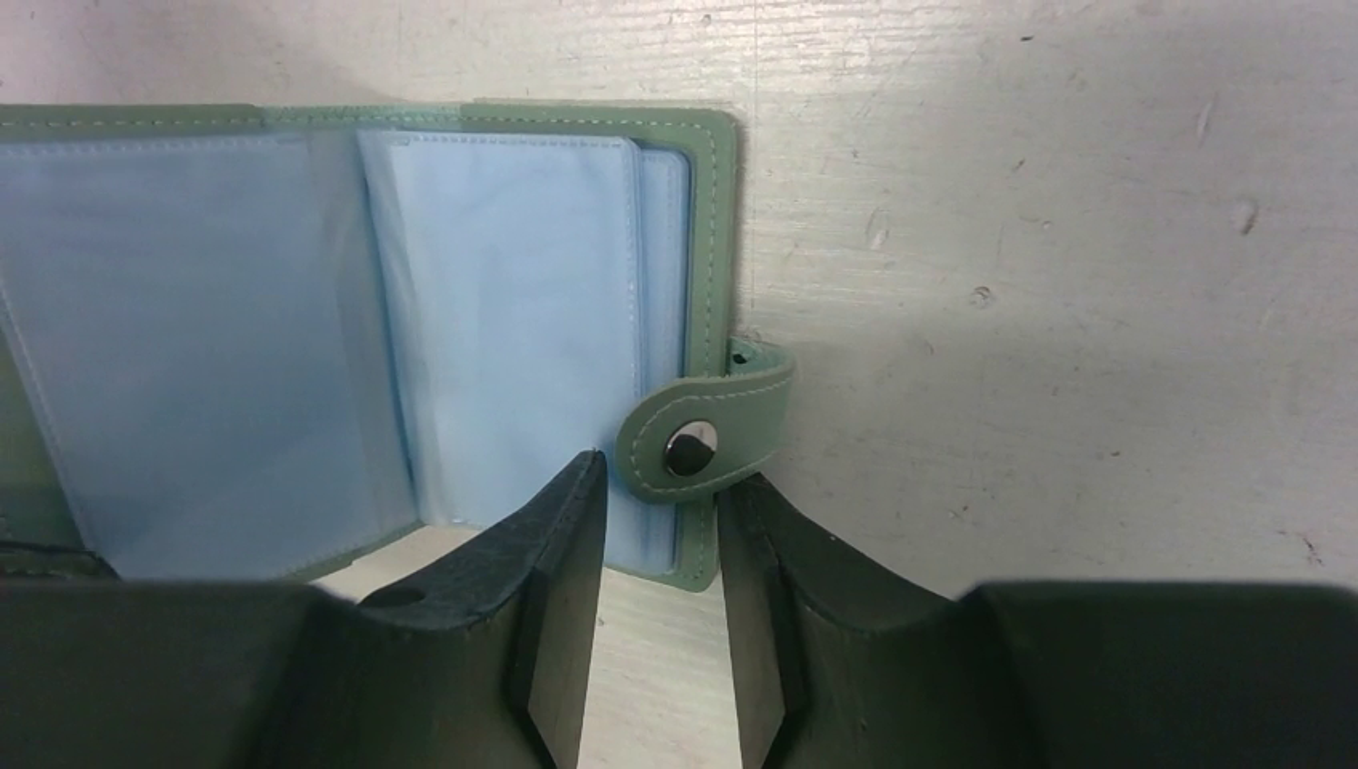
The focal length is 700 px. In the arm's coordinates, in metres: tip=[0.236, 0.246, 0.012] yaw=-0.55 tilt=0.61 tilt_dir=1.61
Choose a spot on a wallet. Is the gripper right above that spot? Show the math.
Wallet: at (356, 305)
Where the gripper would land: (659, 468)
Gap right in the image ≈ -0.070 m
Gap up in the image ≈ 0.031 m
Image right, in the arm's axes = (cos(yaw), sin(yaw)) = (cos(-0.55), sin(-0.55)) = (0.853, -0.523)
Image up, in the arm's axes = (-sin(yaw), cos(yaw)) = (0.523, 0.853)
Move = gap right × image right + gap up × image up = -0.070 × (0.853, -0.523) + 0.031 × (0.523, 0.853) = (-0.043, 0.063) m
Target = tip + move = (0.236, 0.246) + (-0.043, 0.063) = (0.193, 0.309) m
Length of the move = √((-0.043)² + 0.063²) = 0.076 m
Lined up (within 0.02 m)? 0.076 ≥ 0.02, so no
